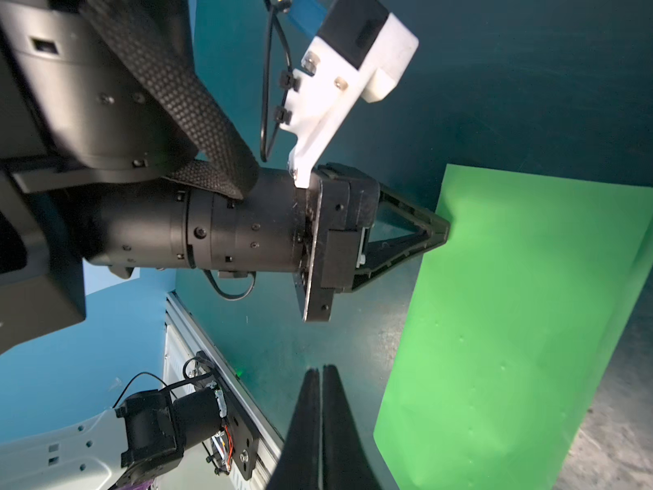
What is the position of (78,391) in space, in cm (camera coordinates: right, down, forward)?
(-52.9, 29.1, 57.7)

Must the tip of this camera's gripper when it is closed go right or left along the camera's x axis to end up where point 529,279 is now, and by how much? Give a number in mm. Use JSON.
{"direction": "right", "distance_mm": 118}

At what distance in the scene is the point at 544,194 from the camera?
0.152 metres

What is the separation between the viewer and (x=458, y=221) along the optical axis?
0.183 metres

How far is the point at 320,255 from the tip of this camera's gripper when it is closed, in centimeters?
4.7

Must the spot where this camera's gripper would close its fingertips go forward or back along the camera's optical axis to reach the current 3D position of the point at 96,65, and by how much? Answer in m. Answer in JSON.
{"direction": "back", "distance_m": 0.022}

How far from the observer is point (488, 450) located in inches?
7.10

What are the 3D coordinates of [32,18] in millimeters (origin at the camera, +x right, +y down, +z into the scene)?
(-79, -57, 66)

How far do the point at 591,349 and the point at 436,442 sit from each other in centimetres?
11.3

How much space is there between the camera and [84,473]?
26.6 cm

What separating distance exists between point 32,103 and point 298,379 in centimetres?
29.5

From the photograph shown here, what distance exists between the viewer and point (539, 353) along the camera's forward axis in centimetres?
15.9

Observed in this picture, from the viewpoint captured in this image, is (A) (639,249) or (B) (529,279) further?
(B) (529,279)

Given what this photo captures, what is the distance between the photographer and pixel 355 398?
253mm

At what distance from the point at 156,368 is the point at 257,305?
0.506 metres

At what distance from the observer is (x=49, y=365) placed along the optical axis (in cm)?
52.5

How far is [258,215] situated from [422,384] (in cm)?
16.7

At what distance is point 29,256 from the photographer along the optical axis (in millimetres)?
89

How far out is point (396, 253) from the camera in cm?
17.2

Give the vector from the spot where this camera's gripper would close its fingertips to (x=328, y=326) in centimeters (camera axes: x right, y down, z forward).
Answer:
(0.7, 2.9, 17.4)

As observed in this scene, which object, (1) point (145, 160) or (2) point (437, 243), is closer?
(1) point (145, 160)

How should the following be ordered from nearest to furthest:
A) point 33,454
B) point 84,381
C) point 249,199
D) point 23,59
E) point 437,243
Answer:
point 23,59 < point 249,199 < point 437,243 < point 33,454 < point 84,381

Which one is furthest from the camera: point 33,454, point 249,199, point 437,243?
point 33,454

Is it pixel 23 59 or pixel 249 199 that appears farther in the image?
pixel 249 199

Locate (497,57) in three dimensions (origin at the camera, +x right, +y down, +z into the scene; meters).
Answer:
(0.101, -0.105, 0.162)

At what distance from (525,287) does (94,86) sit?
0.694 ft

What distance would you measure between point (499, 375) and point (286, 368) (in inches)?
8.58
